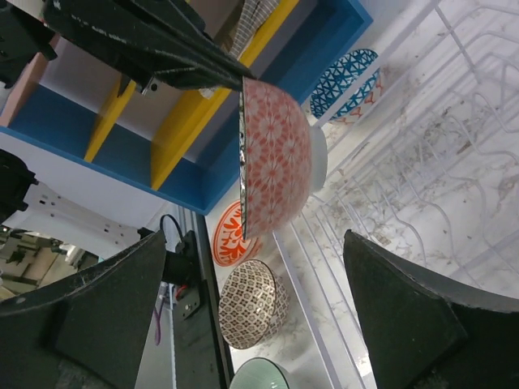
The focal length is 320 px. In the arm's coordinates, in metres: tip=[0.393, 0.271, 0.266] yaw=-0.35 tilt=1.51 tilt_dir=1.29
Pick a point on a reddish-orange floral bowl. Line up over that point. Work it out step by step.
Reddish-orange floral bowl: at (231, 250)
Spot straight below the gripper: (445, 326)
Gap right in the picture ≈ -0.291 m
Gap up in the picture ≈ 0.168 m
Picture right, in the arm's axes = (cos(yaw), sin(yaw)) = (cos(-0.35), sin(-0.35)) = (0.939, -0.343)
Picture up, in the arm's axes = (-sin(yaw), cos(yaw)) = (0.343, 0.939)
Move = gap right * picture right + gap up * picture up = -0.291 * (0.939, -0.343) + 0.168 * (0.343, 0.939) = (-0.216, 0.258) m
Goal = tip + move = (0.393, 0.271) + (-0.216, 0.258) = (0.177, 0.529) m
Distance to move = sqrt((-0.216)^2 + 0.258^2) = 0.336 m
Already lined up (within 0.02 m)? 0.336 >= 0.02, so no
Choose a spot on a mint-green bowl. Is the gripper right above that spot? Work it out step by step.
Mint-green bowl: at (258, 373)
Spot straight below the gripper: (445, 326)
Gap right in the picture ≈ -0.214 m
Gap up in the picture ≈ -0.025 m
Picture right, in the arm's axes = (cos(yaw), sin(yaw)) = (cos(-0.35), sin(-0.35)) = (0.939, -0.343)
Picture up, in the arm's axes = (-sin(yaw), cos(yaw)) = (0.343, 0.939)
Move = gap right * picture right + gap up * picture up = -0.214 * (0.939, -0.343) + (-0.025) * (0.343, 0.939) = (-0.210, 0.050) m
Goal = tip + move = (0.393, 0.271) + (-0.210, 0.050) = (0.183, 0.321) m
Distance to move = sqrt((-0.210)^2 + 0.050^2) = 0.216 m
Lined up (within 0.02 m)? 0.216 >= 0.02, so no
